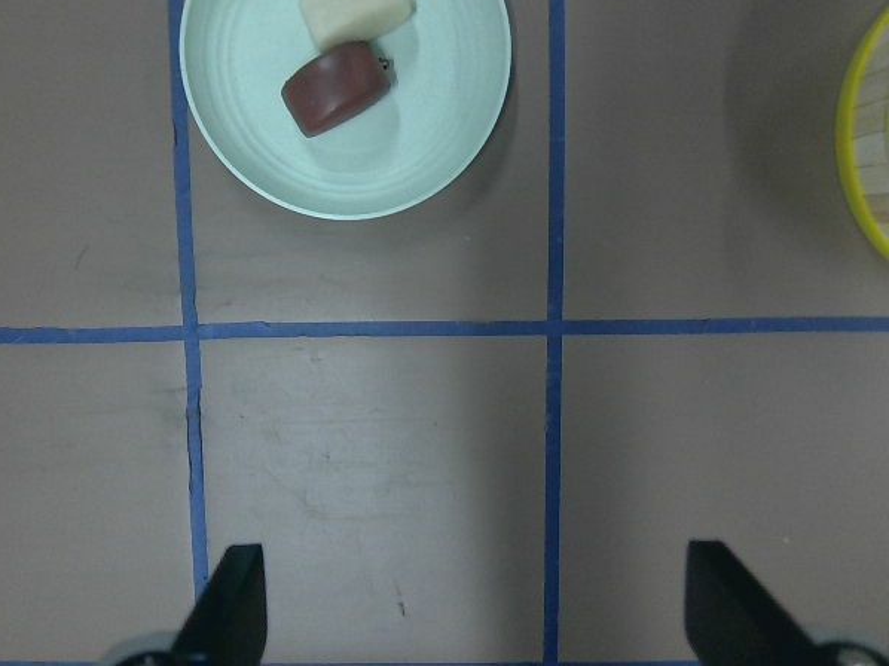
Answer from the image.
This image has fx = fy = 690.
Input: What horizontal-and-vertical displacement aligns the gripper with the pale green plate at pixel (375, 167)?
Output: Left by 0.040 meters, up by 0.120 meters
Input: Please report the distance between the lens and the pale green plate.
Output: 0.443 meters
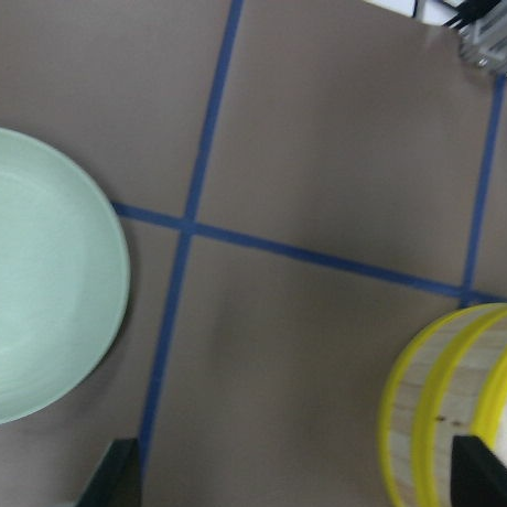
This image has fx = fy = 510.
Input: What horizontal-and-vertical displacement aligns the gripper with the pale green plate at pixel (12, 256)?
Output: Left by 0.181 meters, up by 0.043 meters
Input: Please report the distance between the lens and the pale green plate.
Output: 0.359 meters
